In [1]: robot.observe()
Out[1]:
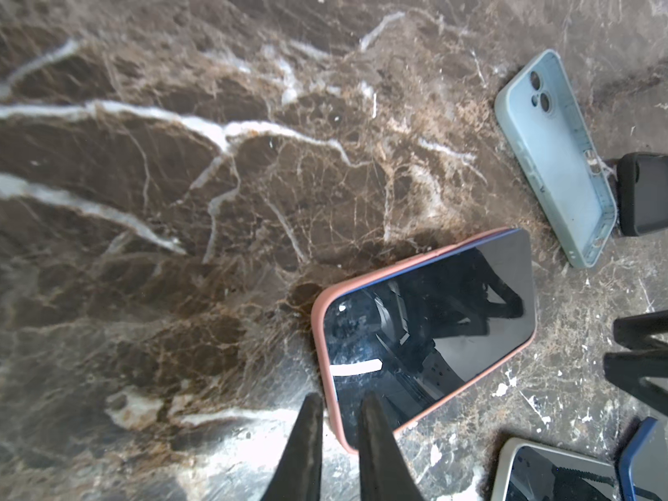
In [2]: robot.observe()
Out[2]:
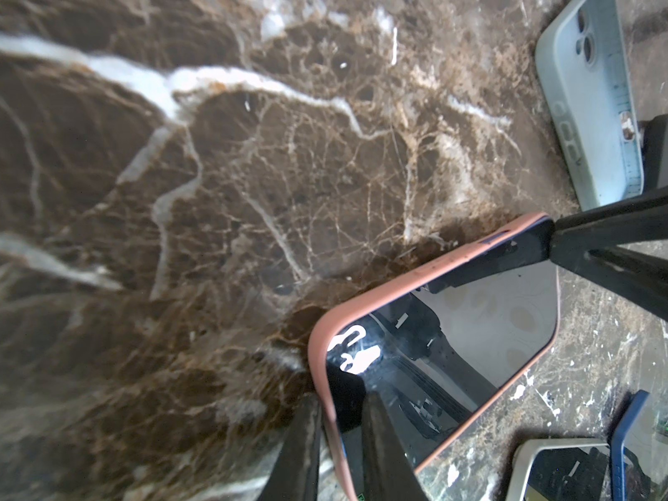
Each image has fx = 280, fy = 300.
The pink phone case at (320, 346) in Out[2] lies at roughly 88 mm from the camera.
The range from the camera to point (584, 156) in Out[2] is 162 mm.
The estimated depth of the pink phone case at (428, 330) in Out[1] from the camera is 144 mm.
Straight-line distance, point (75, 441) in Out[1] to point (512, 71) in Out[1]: 303 mm.
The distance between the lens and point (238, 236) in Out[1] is 120 mm.
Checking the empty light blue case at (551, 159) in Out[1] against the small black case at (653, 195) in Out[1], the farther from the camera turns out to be the small black case.
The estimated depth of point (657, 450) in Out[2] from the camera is 326 mm.
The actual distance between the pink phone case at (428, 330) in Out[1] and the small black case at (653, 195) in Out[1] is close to 325 mm.
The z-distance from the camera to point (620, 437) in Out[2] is 234 mm.
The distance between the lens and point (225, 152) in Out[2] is 80 mm.
